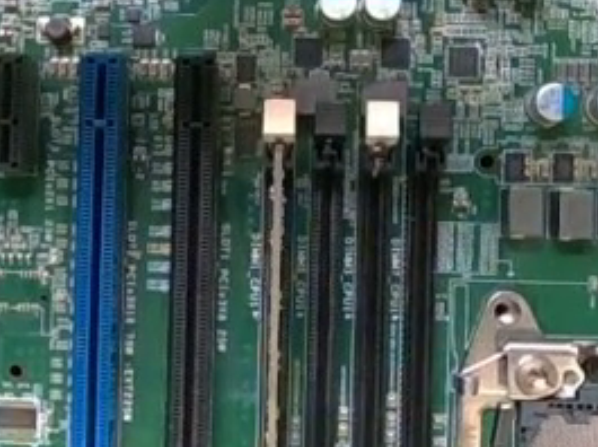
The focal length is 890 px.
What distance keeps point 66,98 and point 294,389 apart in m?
0.082

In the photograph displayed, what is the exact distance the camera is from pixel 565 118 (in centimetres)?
19.5

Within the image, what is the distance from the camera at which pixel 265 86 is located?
0.196 meters

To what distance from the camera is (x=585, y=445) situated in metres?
0.196

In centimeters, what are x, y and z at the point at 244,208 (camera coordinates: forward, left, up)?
(19.6, 1.2, 0.3)

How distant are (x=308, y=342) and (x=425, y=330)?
0.99 inches

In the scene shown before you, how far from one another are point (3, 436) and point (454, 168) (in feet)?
0.382

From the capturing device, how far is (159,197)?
19.5cm

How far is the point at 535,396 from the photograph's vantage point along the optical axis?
19.3 centimetres

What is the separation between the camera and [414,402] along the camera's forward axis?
19.5 cm

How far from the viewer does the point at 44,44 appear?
0.195m

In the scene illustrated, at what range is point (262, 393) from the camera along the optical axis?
0.195 meters

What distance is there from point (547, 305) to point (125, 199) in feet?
0.309

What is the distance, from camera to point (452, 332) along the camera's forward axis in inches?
7.76

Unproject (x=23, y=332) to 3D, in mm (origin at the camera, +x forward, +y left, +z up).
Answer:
(195, 62, -25)

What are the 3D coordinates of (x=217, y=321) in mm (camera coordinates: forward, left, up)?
(196, 18, -22)

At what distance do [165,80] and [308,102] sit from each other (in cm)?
3.2

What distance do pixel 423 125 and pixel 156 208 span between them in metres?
0.060
